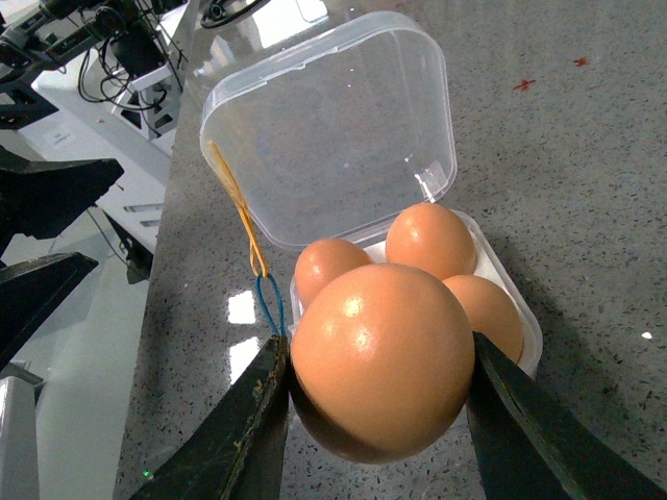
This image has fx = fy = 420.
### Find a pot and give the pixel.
Not in view

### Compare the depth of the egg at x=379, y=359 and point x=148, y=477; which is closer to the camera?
The egg at x=379, y=359

